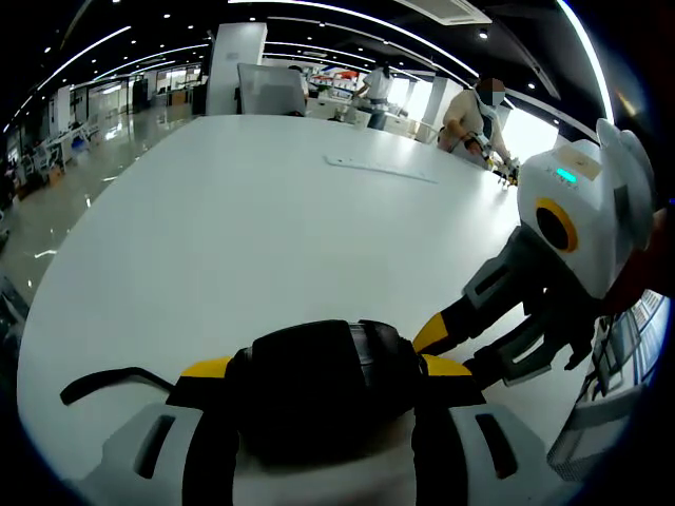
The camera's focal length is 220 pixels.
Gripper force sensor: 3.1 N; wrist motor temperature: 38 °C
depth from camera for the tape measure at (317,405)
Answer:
63 millimetres
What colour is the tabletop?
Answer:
The tabletop is white.
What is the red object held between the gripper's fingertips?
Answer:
It's black, not red
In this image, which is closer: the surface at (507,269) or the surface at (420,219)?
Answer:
The surface at (507,269)
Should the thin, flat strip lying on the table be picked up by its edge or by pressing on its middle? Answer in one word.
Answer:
Edge
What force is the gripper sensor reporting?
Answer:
3.1 N
